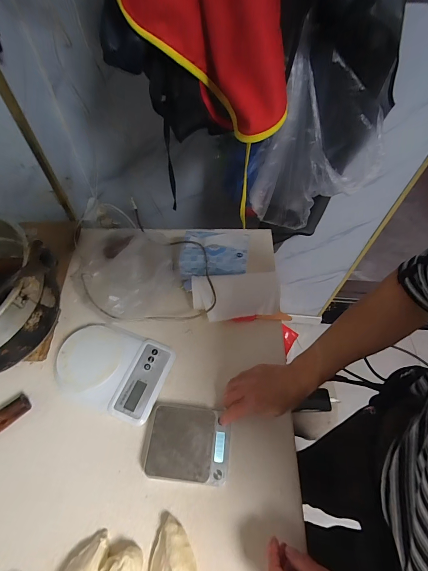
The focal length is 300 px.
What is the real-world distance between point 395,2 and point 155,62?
13.75 inches

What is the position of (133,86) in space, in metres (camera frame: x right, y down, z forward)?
(-0.142, -0.350, 0.521)

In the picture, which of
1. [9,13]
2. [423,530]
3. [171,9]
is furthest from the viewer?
[9,13]

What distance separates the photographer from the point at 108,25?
0.37m

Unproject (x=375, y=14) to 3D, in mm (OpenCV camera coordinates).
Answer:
(228, -382, 417)

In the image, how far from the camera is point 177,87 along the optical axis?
0.43m

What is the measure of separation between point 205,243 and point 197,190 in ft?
0.88

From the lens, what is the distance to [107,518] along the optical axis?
441 millimetres

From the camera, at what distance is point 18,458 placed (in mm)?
487

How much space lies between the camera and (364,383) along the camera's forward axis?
0.54 meters

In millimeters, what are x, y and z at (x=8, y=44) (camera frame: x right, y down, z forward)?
(-364, -427, 525)

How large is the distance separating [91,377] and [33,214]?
0.47 metres

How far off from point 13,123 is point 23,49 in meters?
0.13

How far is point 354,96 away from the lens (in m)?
0.54

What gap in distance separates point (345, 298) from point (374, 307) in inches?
50.82

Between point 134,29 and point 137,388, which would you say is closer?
point 134,29

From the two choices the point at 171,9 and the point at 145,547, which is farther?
the point at 145,547

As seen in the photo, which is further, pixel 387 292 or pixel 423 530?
pixel 387 292

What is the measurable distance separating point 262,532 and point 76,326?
0.47 metres

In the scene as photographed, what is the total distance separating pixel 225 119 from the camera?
1.542 ft

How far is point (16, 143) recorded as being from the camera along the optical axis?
58.3cm

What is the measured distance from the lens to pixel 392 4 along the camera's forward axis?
0.41 meters

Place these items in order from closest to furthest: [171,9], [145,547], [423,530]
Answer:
1. [423,530]
2. [171,9]
3. [145,547]
